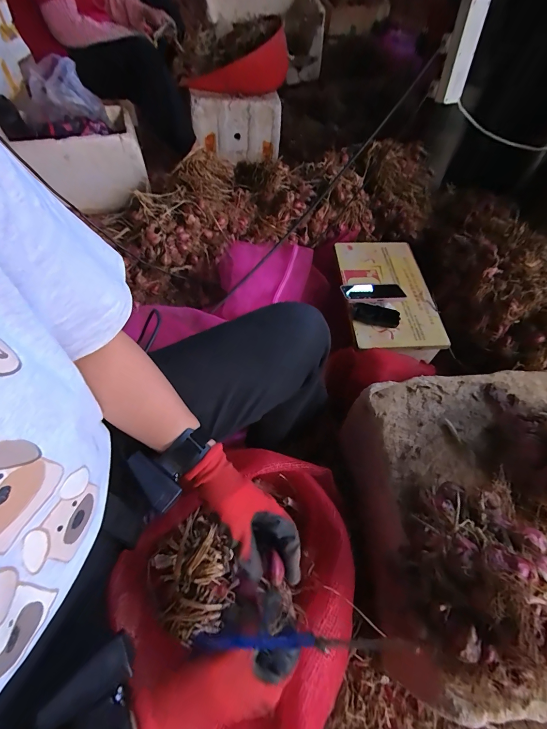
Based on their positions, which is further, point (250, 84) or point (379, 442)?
point (250, 84)

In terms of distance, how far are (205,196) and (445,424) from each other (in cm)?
96.4

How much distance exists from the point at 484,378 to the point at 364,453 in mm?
271

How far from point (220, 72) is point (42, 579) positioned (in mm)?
1847

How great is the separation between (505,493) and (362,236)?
2.882ft

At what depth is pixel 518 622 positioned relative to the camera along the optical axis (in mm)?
308

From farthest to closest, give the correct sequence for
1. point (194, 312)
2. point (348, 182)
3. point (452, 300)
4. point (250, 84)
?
point (250, 84)
point (348, 182)
point (452, 300)
point (194, 312)

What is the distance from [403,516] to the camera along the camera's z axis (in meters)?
0.47

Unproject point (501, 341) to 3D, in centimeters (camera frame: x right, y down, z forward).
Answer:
(62.5, -6.3, 87.7)

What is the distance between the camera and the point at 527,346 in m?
0.86

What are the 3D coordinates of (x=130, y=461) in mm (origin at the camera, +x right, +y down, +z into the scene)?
(-160, 108, 357)

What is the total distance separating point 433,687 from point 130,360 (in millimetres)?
541

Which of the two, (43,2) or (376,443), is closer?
(376,443)

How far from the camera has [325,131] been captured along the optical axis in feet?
4.97

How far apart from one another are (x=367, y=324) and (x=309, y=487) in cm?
48.4

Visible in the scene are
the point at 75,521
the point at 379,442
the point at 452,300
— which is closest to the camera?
the point at 75,521

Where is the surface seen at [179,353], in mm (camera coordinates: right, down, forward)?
(-128, -15, 437)

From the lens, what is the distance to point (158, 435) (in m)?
0.38

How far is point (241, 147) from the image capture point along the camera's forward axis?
1529 mm

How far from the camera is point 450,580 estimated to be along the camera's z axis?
0.36 meters

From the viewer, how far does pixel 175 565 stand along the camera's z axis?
45.0cm

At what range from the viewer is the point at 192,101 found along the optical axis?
4.455 feet
